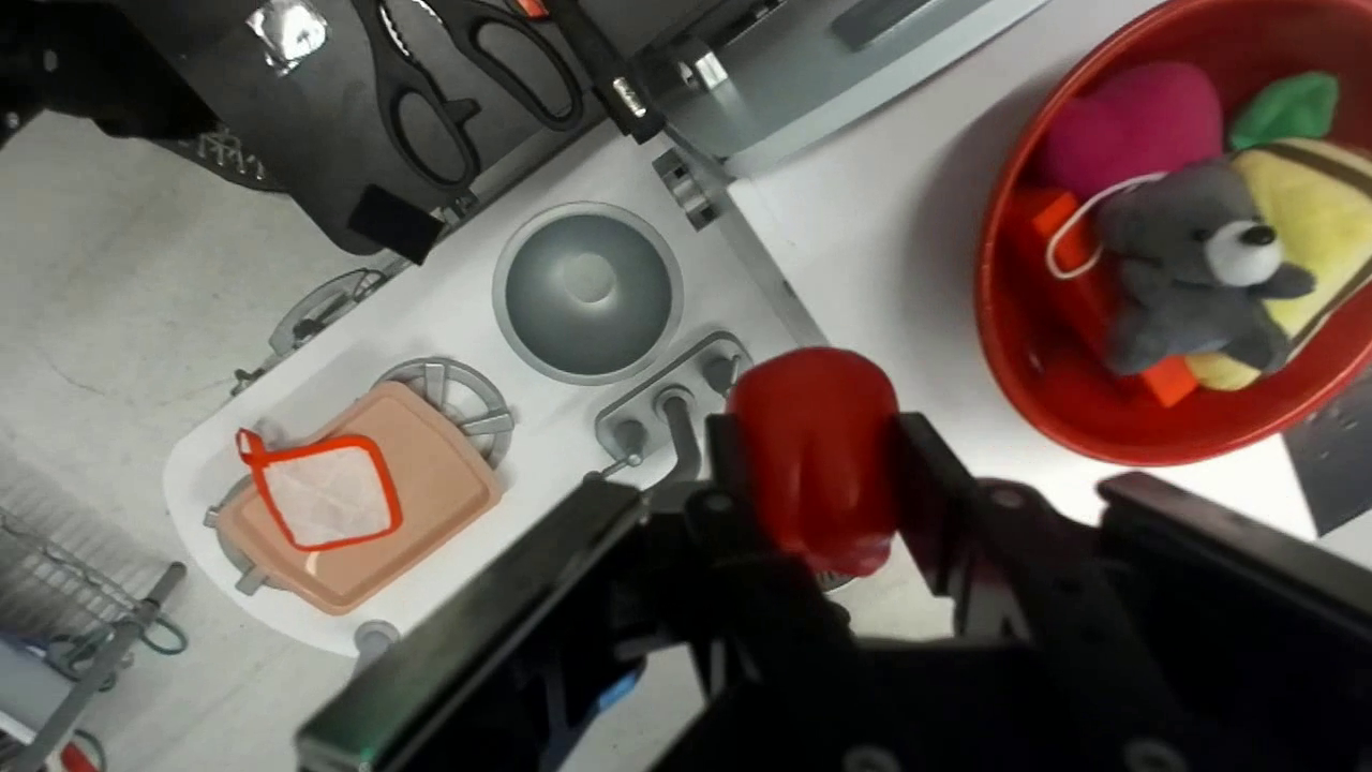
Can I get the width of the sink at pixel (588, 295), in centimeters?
Somewhere near 16.1cm.
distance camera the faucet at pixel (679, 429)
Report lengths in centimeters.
The depth is 66.0cm.
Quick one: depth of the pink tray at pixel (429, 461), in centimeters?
69.9cm.
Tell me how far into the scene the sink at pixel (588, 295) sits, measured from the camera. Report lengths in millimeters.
694mm.
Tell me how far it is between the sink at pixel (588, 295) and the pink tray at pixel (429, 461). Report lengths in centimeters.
Straight line: 20.5cm.
